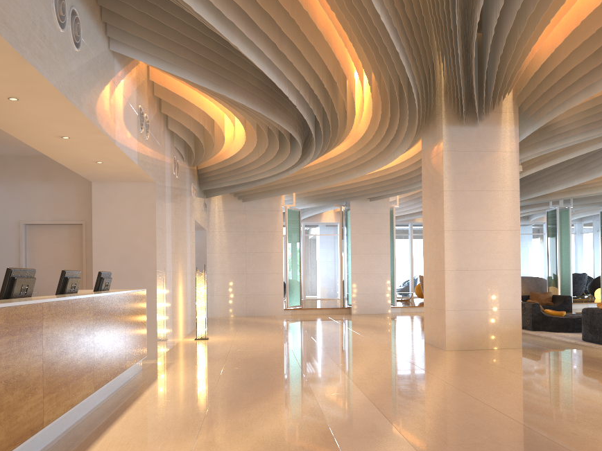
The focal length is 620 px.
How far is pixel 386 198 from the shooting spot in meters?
19.2

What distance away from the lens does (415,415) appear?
5.03 m

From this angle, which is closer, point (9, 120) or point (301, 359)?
point (9, 120)

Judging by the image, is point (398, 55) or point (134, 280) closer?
point (398, 55)

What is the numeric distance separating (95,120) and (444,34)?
12.3 ft

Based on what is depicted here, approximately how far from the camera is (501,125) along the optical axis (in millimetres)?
9698

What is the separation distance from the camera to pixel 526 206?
2226 cm

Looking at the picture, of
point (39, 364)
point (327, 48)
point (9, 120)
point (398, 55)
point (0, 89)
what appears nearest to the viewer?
point (39, 364)

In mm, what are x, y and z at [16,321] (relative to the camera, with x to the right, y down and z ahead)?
(-1727, 586, 3826)

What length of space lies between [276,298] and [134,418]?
13.8 metres

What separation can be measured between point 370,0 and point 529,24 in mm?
2242

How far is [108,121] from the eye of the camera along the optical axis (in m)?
6.40

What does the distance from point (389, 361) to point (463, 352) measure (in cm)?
153

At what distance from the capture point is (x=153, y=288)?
9.13m

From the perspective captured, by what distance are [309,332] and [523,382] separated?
22.9 feet

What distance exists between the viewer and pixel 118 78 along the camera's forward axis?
22.8ft

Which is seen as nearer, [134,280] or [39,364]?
[39,364]

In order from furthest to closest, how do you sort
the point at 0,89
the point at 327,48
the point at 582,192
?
1. the point at 582,192
2. the point at 327,48
3. the point at 0,89

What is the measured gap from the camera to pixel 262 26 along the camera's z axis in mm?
6375

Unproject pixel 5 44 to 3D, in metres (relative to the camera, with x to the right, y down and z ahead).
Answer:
(-1.77, -1.08, 3.91)

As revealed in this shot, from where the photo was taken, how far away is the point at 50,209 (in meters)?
9.32

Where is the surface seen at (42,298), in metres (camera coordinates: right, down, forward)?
(-1.89, 0.54, 4.60)

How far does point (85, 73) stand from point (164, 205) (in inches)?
180
